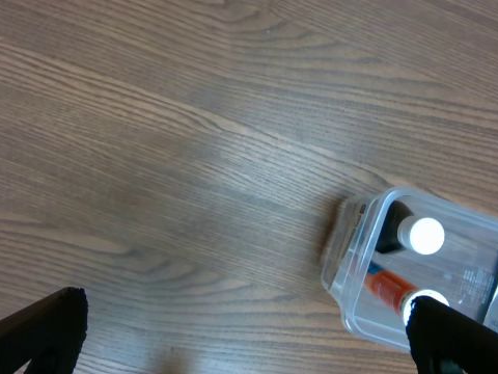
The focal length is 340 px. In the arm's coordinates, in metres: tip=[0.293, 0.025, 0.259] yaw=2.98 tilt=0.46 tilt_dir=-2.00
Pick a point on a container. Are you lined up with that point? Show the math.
Container: at (458, 271)
Going straight down, the gripper lands at: (212, 217)
Gap right in the image ≈ 0.288 m
Gap up in the image ≈ -0.064 m
Image right, in the arm's axes = (cos(yaw), sin(yaw)) = (cos(2.98), sin(2.98)) = (-0.987, 0.161)
Image up, in the arm's axes = (-sin(yaw), cos(yaw)) = (-0.161, -0.987)
Move = gap right × image right + gap up × image up = 0.288 × (-0.987, 0.161) + (-0.064) × (-0.161, -0.987) = (-0.274, 0.110) m
New position = tip + move = (0.293, 0.025) + (-0.274, 0.110) = (0.019, 0.135) m
Length of the move = √((-0.274)² + 0.110²) = 0.295 m
Lined up (within 0.02 m)? 0.295 ≥ 0.02, so no
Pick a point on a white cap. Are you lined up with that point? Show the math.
White cap: at (421, 233)
Going straight down, the gripper lands at: (212, 217)
Gap right in the image ≈ 0.161 m
Gap up in the image ≈ -0.002 m
Image right, in the arm's axes = (cos(yaw), sin(yaw)) = (cos(2.98), sin(2.98)) = (-0.987, 0.161)
Image up, in the arm's axes = (-sin(yaw), cos(yaw)) = (-0.161, -0.987)
Move = gap right × image right + gap up × image up = 0.161 × (-0.987, 0.161) + (-0.002) × (-0.161, -0.987) = (-0.159, 0.028) m
New position = tip + move = (0.293, 0.025) + (-0.159, 0.028) = (0.134, 0.053) m
Length of the move = √((-0.159)² + 0.028²) = 0.161 m
Lined up (within 0.02 m)? 0.161 ≥ 0.02, so no
